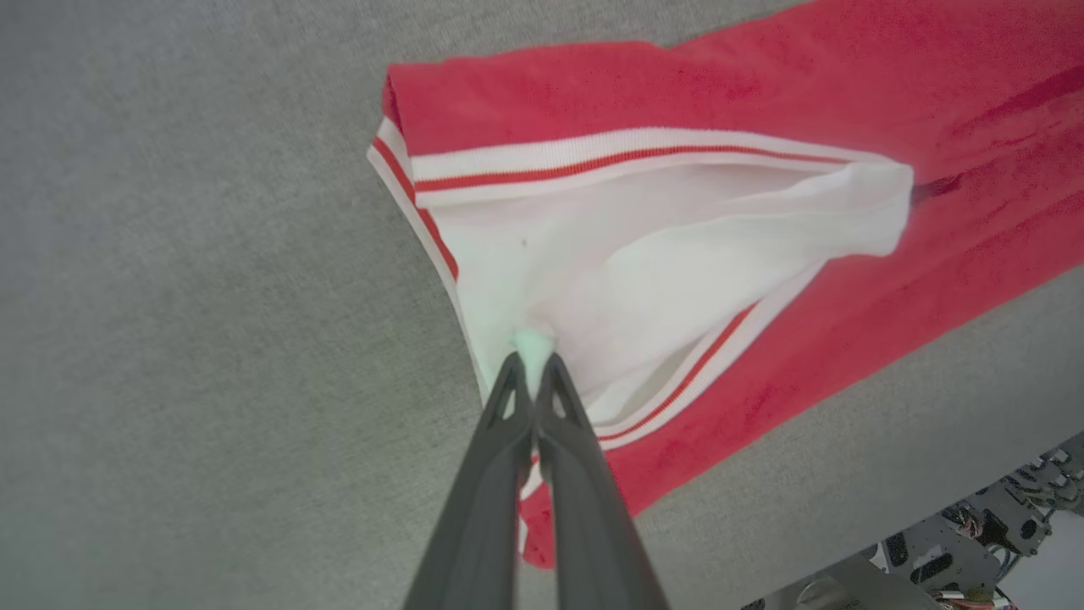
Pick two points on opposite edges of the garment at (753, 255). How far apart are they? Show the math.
True size ≈ 17.1 cm
Opposite edges: (719, 32), (779, 422)
Size in pixels = √((779 - 719)² + (422 - 32)²) = 395 px
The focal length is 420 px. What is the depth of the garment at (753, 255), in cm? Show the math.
Depth = focal length × true size / size in pixels = 420 × 17.1 / 395 = 18.2 cm
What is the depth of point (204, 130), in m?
0.167
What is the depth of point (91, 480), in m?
0.177
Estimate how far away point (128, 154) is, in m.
0.167
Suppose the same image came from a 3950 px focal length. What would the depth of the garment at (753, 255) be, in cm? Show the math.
Depth = focal length × true size / size in pixels = 3950 × 17.1 / 395 = 171.0 cm
